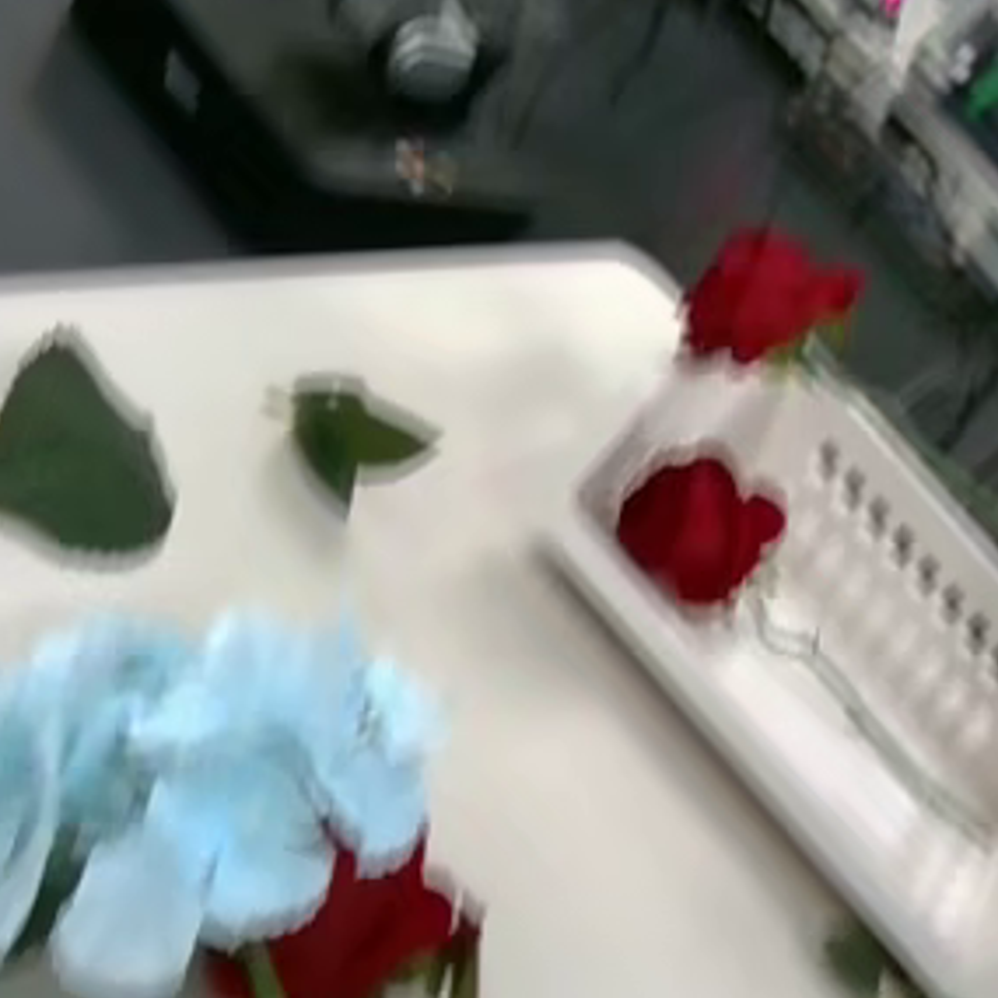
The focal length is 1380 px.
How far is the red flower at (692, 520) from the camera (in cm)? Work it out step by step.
Actual size ~ 7.8 cm
Edges: (645, 480), (751, 571)
Size in pixels = sqrt((751 - 645)**2 + (571 - 480)**2) = 140 px
Depth = focal length * actual size / size in pixels = 1380 * 7.8 / 140 = 76.9 cm
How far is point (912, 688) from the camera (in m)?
0.920
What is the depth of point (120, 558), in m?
0.538
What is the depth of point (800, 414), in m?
0.901
